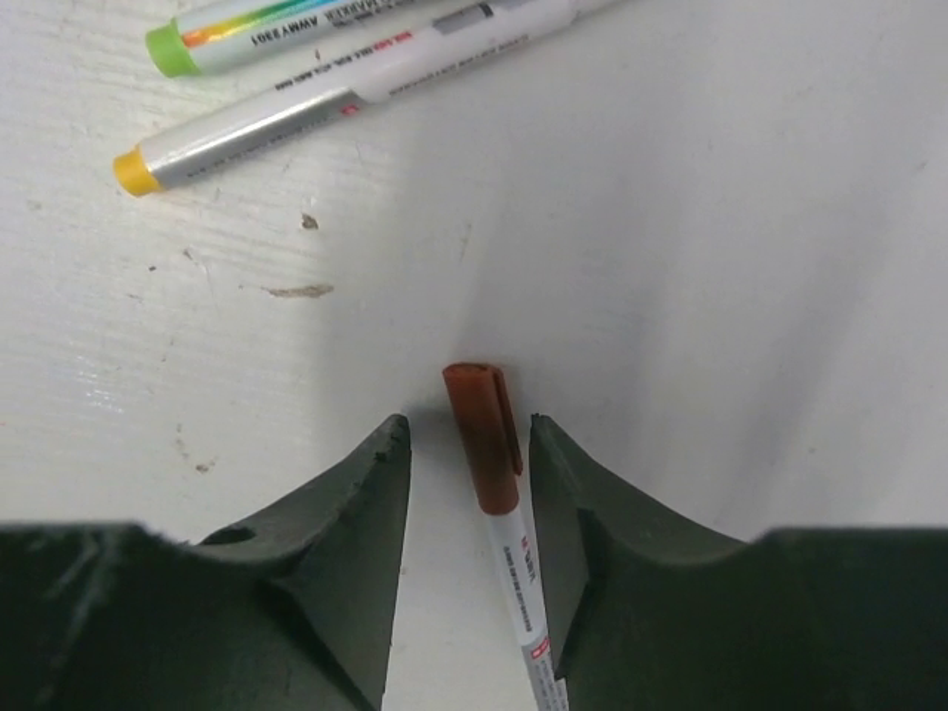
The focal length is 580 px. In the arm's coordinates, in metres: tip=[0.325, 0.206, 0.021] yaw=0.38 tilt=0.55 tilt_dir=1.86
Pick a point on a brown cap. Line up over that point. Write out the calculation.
Brown cap: pixel (476, 385)
Spot straight below the gripper: (470, 427)
Error right in the image ≈ 0.001 m
Error up in the image ≈ 0.014 m
Image right, in the arm's axes = (cos(yaw), sin(yaw)) = (cos(0.38), sin(0.38)) = (0.929, 0.371)
Image up, in the arm's axes = (-sin(yaw), cos(yaw)) = (-0.371, 0.929)
Move = error right × image right + error up × image up = 0.001 × (0.929, 0.371) + 0.014 × (-0.371, 0.929) = (-0.004, 0.013) m
Target = tip + move = (0.325, 0.206) + (-0.004, 0.013) = (0.321, 0.219) m
Distance to move = √((-0.004)² + 0.013²) = 0.014 m
Lined up already (within 0.02 m)? 0.014 < 0.02, so yes
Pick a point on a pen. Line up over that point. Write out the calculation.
Pen: pixel (482, 30)
Spot straight below the gripper: (470, 427)
Error right in the image ≈ 0.003 m
Error up in the image ≈ 0.090 m
Image right, in the arm's axes = (cos(yaw), sin(yaw)) = (cos(0.38), sin(0.38)) = (0.929, 0.371)
Image up, in the arm's axes = (-sin(yaw), cos(yaw)) = (-0.371, 0.929)
Move = error right × image right + error up × image up = 0.003 × (0.929, 0.371) + 0.090 × (-0.371, 0.929) = (-0.031, 0.085) m
Target = tip + move = (0.325, 0.206) + (-0.031, 0.085) = (0.294, 0.291) m
Distance to move = √((-0.031)² + 0.085²) = 0.090 m
Lined up already (within 0.02 m)? 0.090 ≥ 0.02, so no
